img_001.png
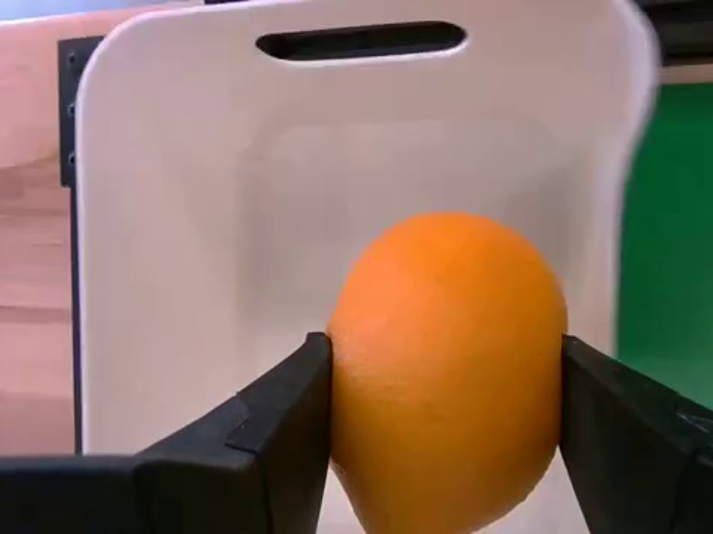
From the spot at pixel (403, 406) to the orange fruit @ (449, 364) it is 11 mm.
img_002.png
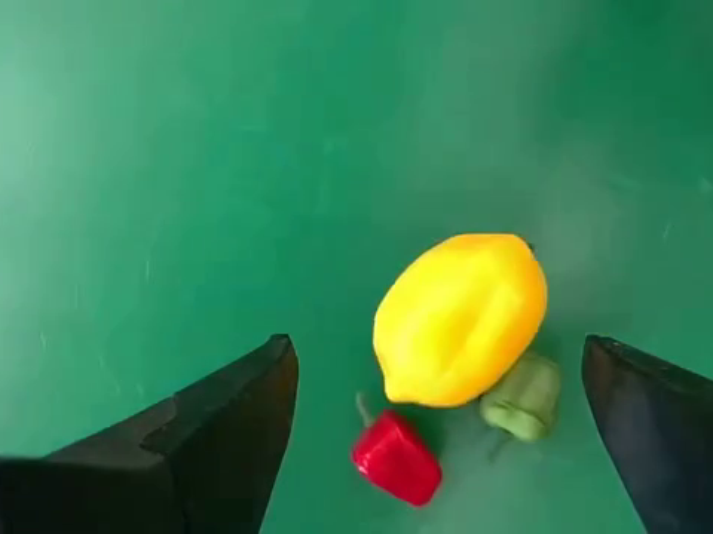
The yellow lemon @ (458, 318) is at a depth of 131 mm.
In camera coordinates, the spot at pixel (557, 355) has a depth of 172 mm.
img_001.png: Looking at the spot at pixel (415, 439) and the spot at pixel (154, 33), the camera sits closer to the spot at pixel (415, 439).
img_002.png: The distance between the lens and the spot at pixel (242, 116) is 197 mm.
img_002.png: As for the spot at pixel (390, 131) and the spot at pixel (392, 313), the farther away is the spot at pixel (390, 131).
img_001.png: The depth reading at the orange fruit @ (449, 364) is 83 mm.
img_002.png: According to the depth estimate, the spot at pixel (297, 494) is 188 mm from the camera.
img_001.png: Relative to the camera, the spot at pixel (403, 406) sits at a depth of 83 mm.
